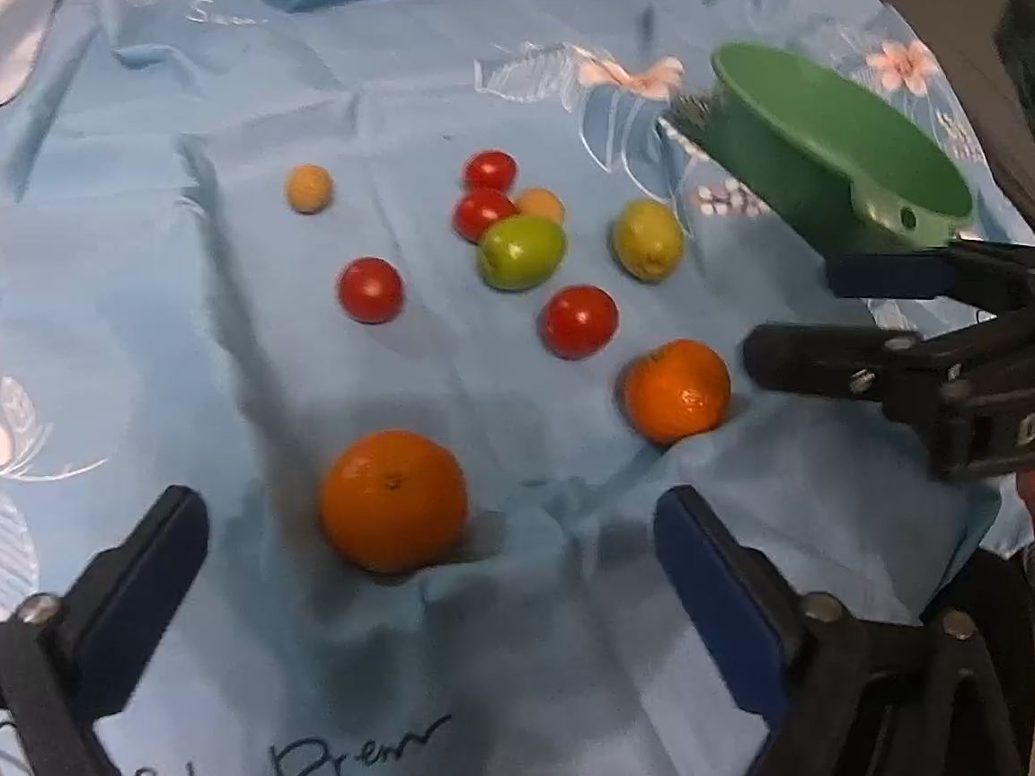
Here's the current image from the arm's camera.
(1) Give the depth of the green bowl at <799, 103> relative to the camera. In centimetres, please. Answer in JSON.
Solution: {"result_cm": 33.8}
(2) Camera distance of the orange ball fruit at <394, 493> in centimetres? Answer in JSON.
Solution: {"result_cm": 15.1}
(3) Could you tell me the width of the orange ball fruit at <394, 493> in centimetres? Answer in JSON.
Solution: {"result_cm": 4.4}
